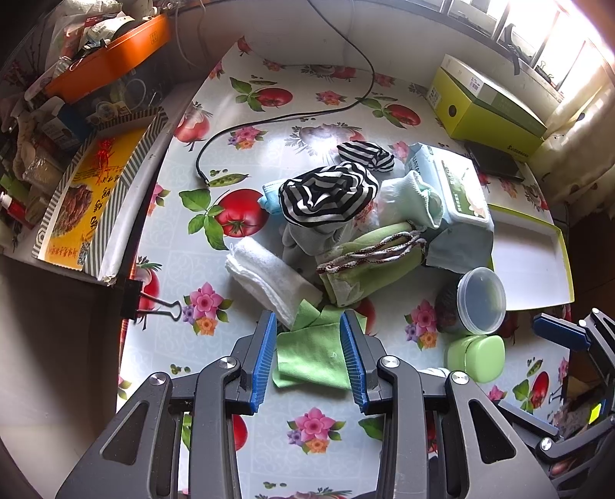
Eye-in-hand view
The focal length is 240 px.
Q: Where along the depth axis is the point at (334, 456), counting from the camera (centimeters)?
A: The camera is 18.5 cm from the point at (334, 456).
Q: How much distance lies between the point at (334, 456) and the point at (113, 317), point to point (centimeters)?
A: About 31.6 cm apart.
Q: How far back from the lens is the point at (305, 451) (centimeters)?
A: Maybe 18.7 cm.
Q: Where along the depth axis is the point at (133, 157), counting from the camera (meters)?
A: The camera is 0.278 m from the point at (133, 157).
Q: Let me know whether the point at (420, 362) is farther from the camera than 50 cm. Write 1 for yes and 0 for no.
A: 0
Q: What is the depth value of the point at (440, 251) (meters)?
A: It's roughly 0.230 m from the lens.
